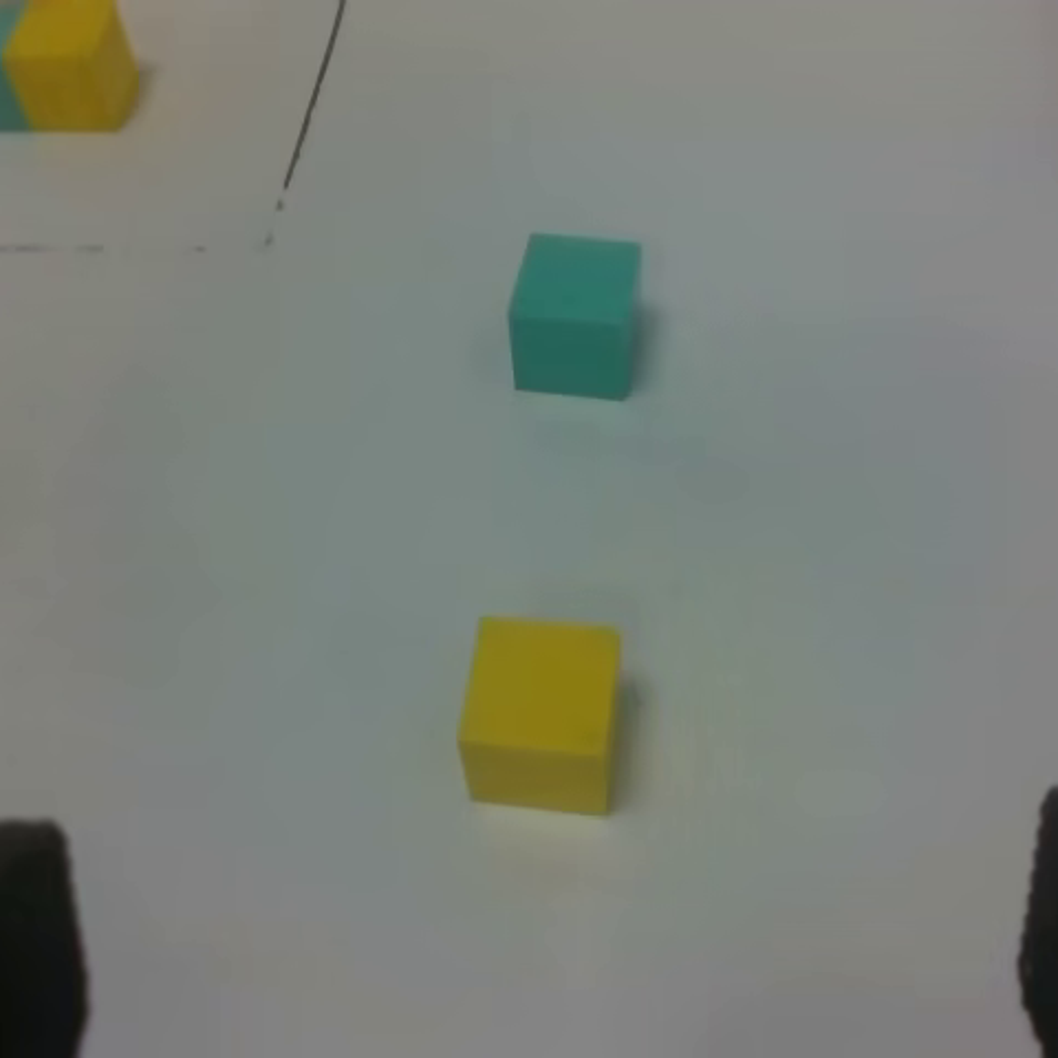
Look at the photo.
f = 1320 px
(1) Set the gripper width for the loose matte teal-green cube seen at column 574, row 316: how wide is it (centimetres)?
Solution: roughly 3.9cm
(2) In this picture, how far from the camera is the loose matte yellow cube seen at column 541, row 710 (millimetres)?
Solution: roughly 320mm
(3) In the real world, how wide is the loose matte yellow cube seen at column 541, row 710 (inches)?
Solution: roughly 1.5in
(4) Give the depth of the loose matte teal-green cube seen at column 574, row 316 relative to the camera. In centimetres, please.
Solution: roughly 40.5cm
